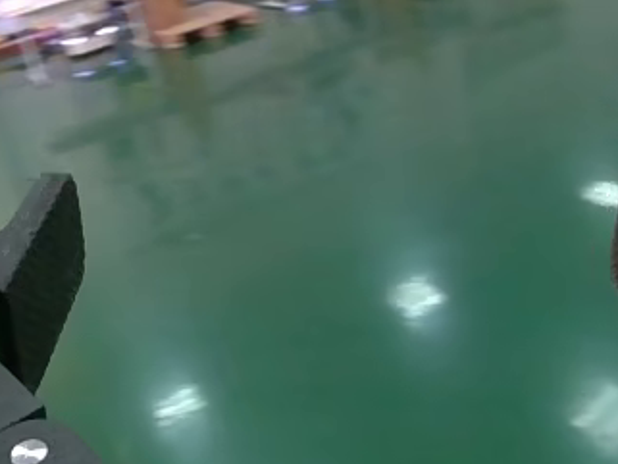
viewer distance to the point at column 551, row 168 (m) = 3.03
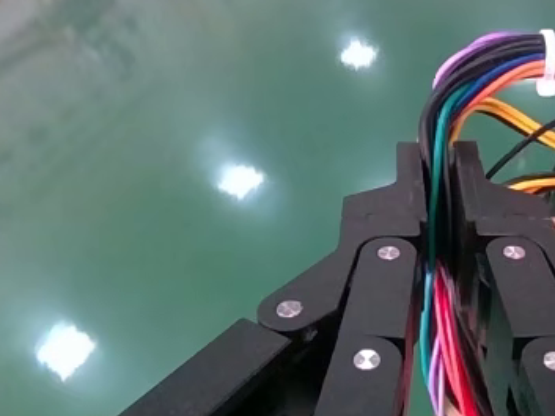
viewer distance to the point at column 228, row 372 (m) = 0.10
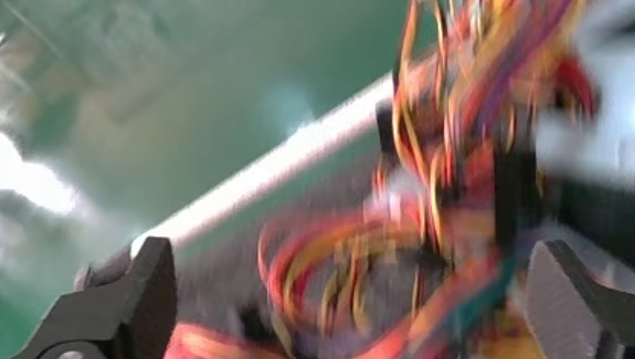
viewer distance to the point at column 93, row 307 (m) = 0.13
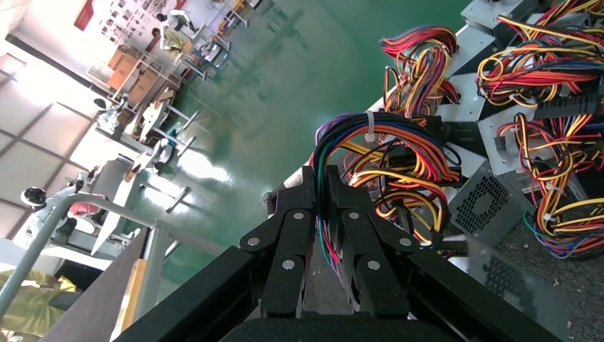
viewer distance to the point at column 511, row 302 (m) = 0.41
